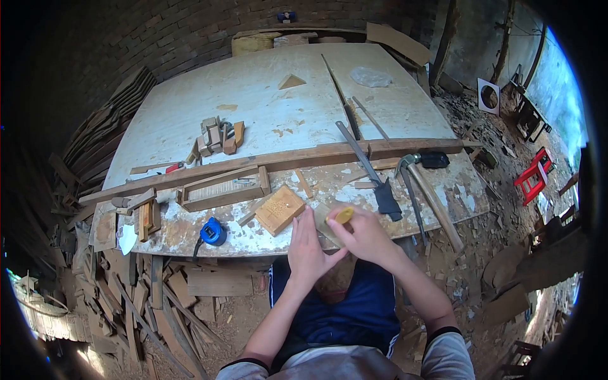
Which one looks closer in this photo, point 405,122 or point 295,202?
point 295,202

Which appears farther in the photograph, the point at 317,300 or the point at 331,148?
the point at 317,300

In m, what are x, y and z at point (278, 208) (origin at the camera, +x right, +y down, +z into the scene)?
(-0.050, 0.040, 0.452)

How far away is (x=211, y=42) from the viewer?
1386 millimetres

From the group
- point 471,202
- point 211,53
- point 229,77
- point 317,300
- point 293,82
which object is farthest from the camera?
point 211,53

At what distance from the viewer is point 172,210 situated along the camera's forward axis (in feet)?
1.70

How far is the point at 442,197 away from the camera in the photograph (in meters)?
0.46

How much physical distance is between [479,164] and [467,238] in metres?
0.89

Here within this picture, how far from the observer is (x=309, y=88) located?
74.2 centimetres

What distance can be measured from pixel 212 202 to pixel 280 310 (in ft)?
1.05

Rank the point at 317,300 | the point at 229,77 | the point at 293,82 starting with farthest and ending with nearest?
the point at 229,77 → the point at 293,82 → the point at 317,300

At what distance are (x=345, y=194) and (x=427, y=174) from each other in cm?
27.8

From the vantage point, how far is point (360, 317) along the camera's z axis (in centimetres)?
49.8

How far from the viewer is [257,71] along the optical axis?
0.87m

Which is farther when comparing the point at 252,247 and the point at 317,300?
the point at 317,300

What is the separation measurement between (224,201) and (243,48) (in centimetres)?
146.4

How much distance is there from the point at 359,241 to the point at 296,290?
182 mm

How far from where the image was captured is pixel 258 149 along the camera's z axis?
1.943ft

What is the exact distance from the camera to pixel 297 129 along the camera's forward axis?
0.62 metres

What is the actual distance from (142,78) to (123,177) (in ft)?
5.04

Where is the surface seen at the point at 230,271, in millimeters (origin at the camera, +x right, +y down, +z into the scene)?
(-421, 494, 1065)

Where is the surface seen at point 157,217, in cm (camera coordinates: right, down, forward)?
(-44.9, 8.4, 49.1)

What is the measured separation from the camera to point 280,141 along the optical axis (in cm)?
60.2
